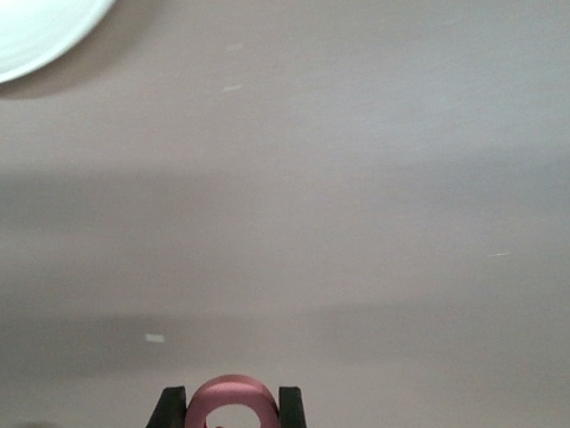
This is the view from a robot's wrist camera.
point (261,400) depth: 0.144 m
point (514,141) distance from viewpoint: 0.258 m
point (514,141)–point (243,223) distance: 0.154 m
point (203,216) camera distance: 0.247 m
